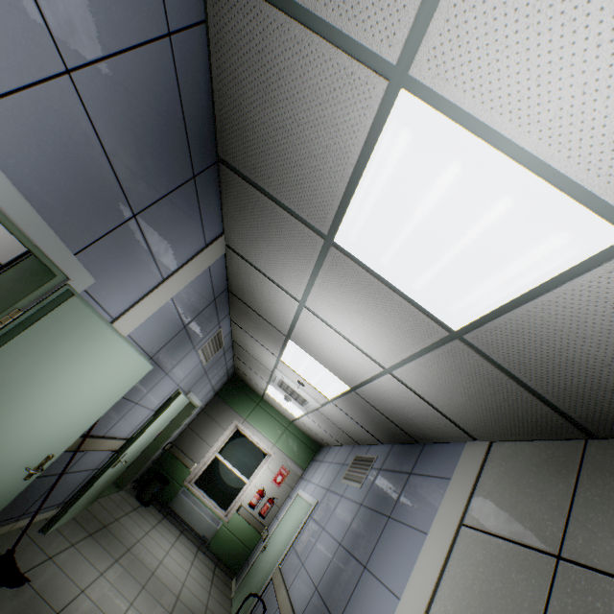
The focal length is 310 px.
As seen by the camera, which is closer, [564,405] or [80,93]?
[80,93]

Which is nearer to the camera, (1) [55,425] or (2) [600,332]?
(2) [600,332]

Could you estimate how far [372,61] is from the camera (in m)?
1.16

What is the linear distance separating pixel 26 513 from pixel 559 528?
485 centimetres

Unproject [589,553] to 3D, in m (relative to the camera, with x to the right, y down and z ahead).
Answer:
(1.36, 1.18, 1.47)

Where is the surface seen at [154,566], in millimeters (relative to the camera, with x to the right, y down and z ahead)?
(-2347, 4005, 4738)

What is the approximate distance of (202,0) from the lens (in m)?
1.40

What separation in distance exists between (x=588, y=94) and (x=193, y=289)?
306 cm

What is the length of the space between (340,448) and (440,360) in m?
4.90

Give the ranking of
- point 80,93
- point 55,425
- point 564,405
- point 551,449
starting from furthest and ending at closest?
point 55,425 → point 551,449 → point 564,405 → point 80,93

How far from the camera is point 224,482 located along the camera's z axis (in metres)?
7.41

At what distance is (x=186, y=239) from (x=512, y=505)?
9.88ft

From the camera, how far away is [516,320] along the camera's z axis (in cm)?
157

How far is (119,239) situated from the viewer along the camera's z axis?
6.28 ft

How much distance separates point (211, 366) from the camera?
5.87 m

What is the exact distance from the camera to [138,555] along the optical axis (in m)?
4.65

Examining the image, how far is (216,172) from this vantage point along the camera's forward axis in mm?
2266

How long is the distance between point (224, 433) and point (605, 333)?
309 inches

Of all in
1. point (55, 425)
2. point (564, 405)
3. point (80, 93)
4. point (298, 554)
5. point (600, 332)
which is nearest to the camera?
point (80, 93)

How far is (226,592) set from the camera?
5.87m

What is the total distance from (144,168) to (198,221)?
751 millimetres

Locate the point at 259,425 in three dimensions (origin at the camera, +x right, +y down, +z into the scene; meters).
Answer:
(-1.23, 3.08, 7.97)

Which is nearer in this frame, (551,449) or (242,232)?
(551,449)
